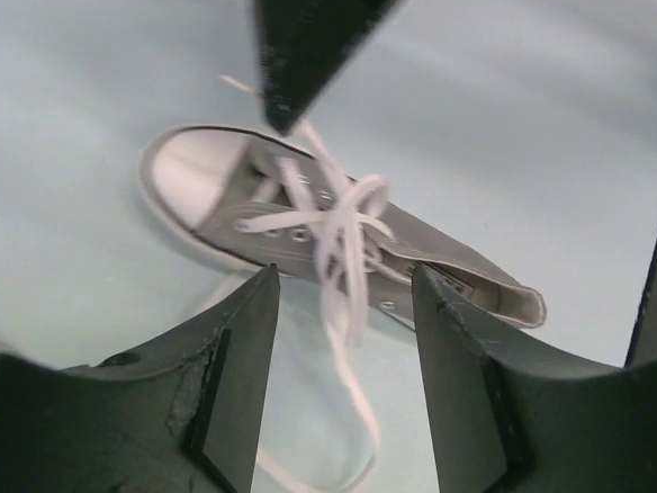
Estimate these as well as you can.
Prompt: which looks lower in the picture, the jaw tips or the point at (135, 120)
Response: the jaw tips

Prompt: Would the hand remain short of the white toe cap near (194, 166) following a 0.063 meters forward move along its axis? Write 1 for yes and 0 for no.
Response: 1

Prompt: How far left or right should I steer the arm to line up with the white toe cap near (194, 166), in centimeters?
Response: 9.2 centimeters left

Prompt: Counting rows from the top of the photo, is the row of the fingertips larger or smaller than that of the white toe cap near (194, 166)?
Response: larger

